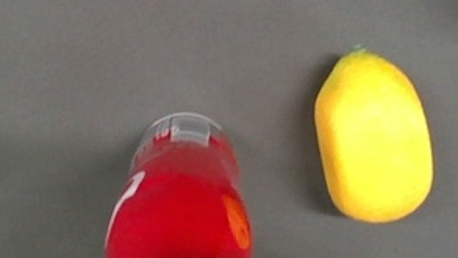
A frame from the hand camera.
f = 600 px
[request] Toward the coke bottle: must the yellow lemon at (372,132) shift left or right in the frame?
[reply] left
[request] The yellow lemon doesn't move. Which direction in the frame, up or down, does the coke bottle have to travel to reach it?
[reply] up
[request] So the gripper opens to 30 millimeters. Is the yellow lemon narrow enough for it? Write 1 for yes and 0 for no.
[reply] 0
